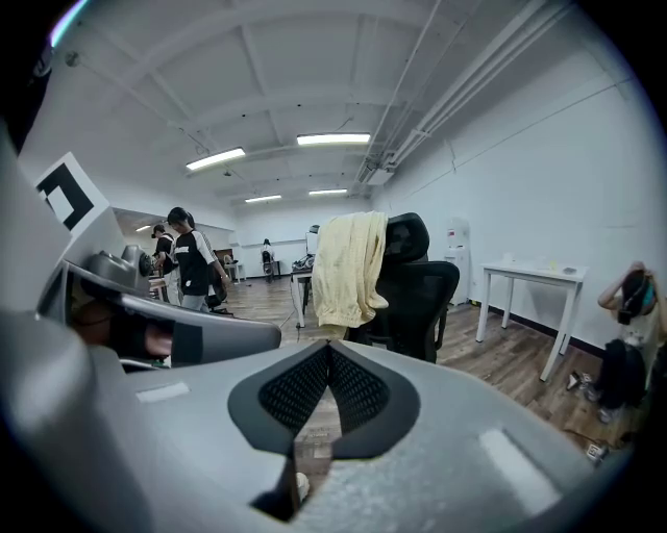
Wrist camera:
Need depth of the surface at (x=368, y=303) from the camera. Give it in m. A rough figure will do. I'd say 0.3 meters.
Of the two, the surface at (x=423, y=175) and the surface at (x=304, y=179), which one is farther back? My answer is the surface at (x=304, y=179).
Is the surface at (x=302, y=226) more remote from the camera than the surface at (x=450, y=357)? Yep
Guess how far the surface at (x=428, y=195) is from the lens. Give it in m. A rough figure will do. Its depth is about 2.6 meters.
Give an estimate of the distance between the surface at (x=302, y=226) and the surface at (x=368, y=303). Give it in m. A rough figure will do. approx 5.4 meters
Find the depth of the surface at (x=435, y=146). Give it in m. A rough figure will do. 2.1 meters from the camera.
